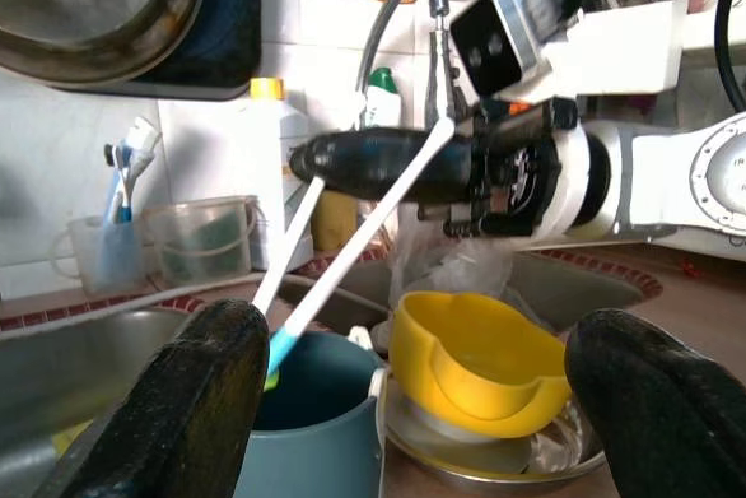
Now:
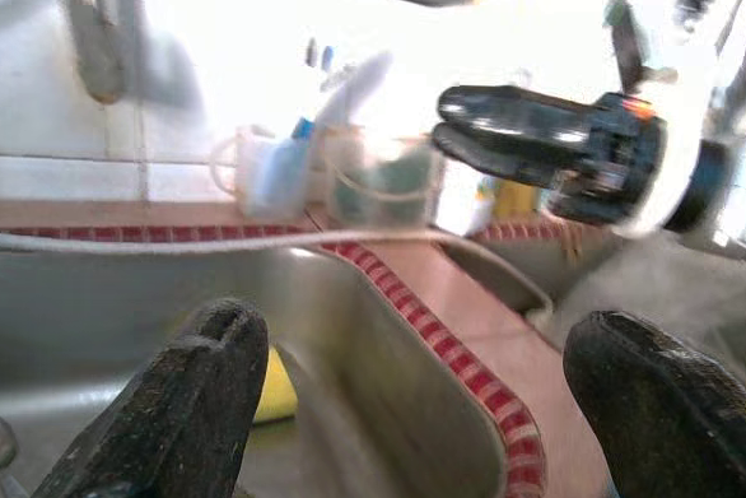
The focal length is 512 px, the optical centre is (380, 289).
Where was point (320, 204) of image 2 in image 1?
[159, 272]
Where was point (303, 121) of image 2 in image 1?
[121, 208]
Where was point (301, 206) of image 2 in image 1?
[141, 277]
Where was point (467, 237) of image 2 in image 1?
[290, 272]
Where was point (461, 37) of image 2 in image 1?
[247, 119]
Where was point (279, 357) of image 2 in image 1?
hidden
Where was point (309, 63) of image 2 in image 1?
[111, 163]
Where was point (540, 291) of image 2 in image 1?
[377, 305]
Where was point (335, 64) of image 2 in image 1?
[133, 159]
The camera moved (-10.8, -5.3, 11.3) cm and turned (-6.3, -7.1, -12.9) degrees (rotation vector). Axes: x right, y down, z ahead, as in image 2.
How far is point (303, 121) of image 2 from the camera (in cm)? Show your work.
In image 1: (121, 208)
Lens distortion: small
With the camera's turn undone = (121, 208) rotated by (6.3, 7.1, 12.9) degrees = (220, 107)
Parallax in x = 220 - 303 = -83 px
Pixels from centre = 220 - 380 = -160 px
Depth = (focal length * move right - pixels from centre * move ahead) / parallax = (512 * (-10.8) - (-160) * 11.3) / (-83) = (-5529.6 - (-1808)) / (-83) = -3721.6 / (-83) = 44.8 cm
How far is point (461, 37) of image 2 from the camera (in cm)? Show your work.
In image 1: (247, 119)
Lens distortion: small
With the camera's turn undone = (247, 119) rotated by (6.3, 7.1, 12.9) degrees = (356, 39)
Parallax in x = 356 - 461 = -105 px
Pixels from centre = 356 - 380 = -24 px
Depth = (focal length * move right - pixels from centre * move ahead) / parallax = (512 * (-10.8) - (-24) * 11.3) / (-105) = (-5529.6 - (-271.2)) / (-105) = -5258.4 / (-105) = 50.1 cm
